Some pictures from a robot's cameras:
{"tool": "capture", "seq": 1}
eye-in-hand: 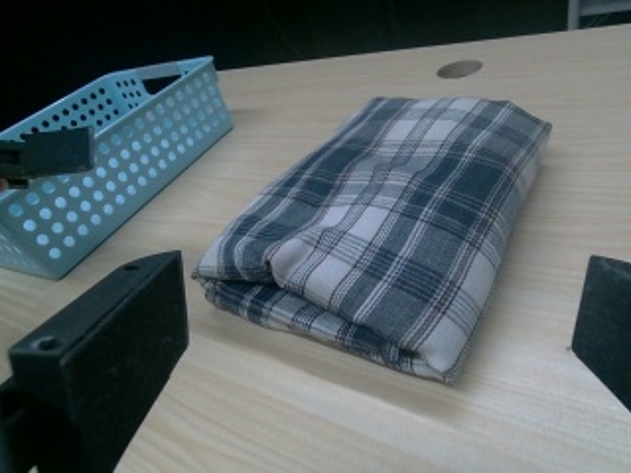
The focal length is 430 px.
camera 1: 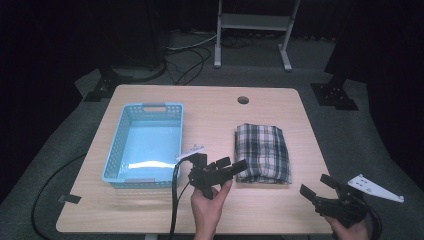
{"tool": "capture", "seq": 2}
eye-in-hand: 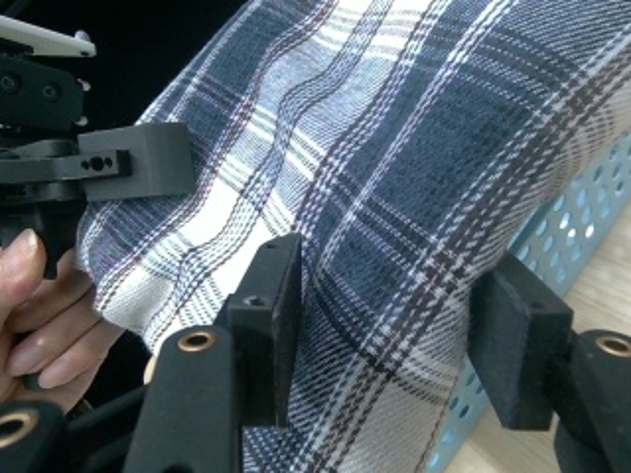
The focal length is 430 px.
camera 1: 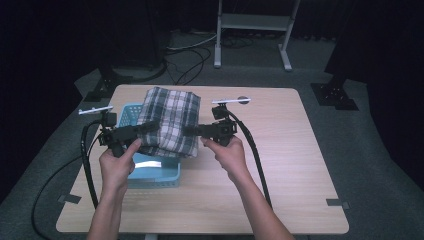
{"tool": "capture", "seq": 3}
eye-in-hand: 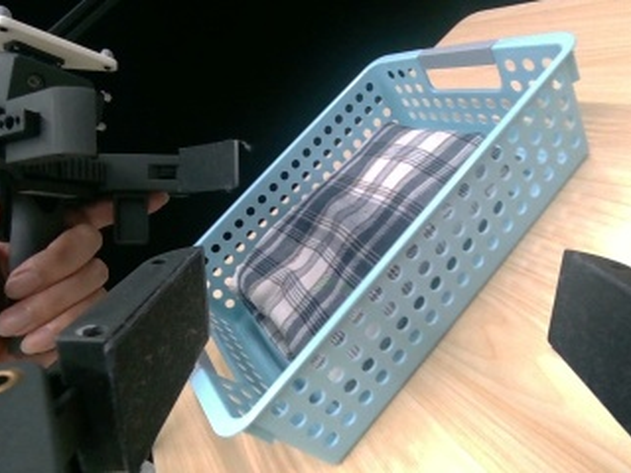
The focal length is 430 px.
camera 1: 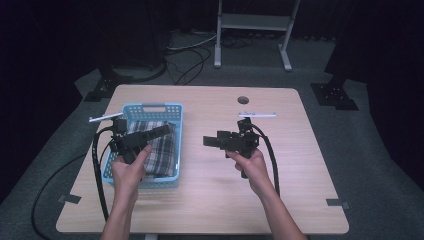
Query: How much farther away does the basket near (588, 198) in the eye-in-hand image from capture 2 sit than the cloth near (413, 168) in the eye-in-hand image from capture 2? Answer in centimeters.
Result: about 13.1 centimeters
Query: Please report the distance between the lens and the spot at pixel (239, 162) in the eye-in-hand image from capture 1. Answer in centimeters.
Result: about 46.0 centimeters
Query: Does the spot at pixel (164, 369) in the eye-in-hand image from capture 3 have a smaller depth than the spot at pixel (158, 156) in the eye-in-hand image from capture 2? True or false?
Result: true
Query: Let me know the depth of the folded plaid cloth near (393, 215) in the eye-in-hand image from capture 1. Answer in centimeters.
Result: about 22.7 centimeters
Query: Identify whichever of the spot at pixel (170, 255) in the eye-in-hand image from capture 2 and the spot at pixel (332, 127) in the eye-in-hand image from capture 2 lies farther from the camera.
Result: the spot at pixel (170, 255) in the eye-in-hand image from capture 2
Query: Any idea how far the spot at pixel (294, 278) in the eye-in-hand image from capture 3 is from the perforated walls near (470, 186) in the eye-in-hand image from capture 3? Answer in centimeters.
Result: about 13.8 centimeters
